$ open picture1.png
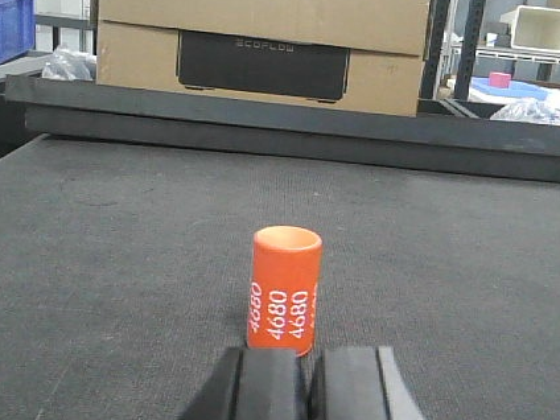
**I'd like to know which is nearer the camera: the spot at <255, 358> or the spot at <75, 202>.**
spot at <255, 358>

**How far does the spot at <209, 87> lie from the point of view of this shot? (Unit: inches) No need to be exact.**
36

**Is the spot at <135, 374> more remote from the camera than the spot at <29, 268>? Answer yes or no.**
no

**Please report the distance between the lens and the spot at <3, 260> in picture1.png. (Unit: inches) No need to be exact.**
21

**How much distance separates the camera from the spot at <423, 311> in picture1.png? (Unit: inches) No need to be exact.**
21

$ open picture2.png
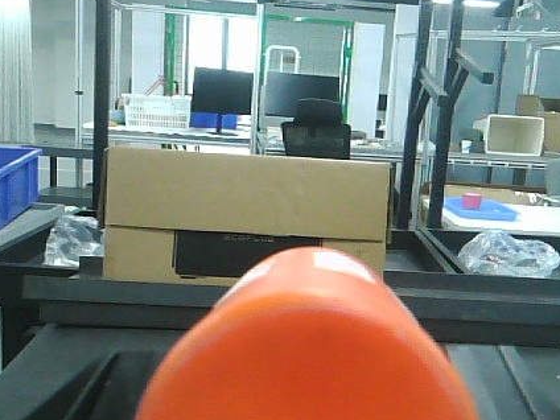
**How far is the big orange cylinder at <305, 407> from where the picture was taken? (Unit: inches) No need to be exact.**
3

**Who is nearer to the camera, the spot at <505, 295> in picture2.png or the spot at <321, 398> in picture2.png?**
spot at <321, 398> in picture2.png

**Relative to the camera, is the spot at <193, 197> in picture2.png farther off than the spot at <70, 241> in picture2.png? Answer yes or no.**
no

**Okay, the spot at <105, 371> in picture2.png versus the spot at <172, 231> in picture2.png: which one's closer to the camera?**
spot at <105, 371> in picture2.png

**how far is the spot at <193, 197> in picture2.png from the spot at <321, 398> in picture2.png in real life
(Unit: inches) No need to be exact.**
37

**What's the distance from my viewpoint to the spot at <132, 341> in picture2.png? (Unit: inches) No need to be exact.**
39

